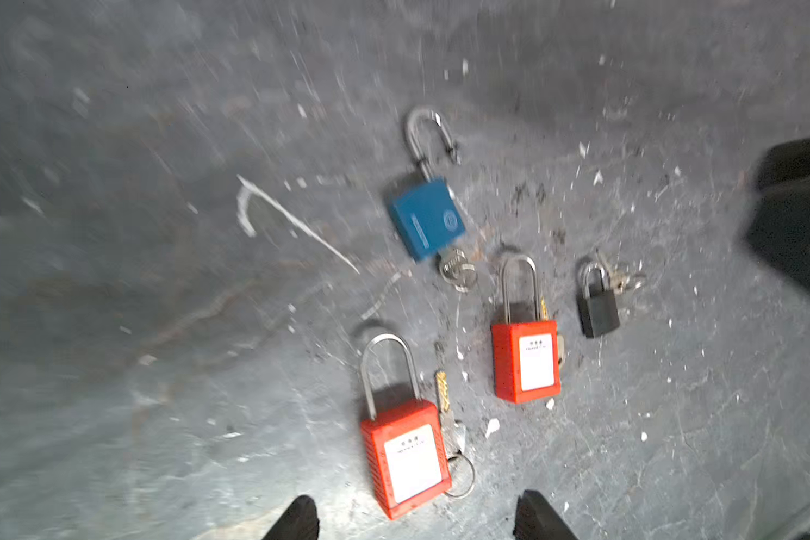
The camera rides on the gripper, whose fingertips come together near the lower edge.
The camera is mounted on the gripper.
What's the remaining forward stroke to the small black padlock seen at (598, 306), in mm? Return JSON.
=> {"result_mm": 179}
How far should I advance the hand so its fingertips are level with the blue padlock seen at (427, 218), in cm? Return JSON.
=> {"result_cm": 14.1}
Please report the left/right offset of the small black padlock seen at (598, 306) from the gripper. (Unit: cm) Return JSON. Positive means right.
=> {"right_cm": 13.6}
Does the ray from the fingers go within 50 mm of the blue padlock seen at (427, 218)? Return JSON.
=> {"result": true}
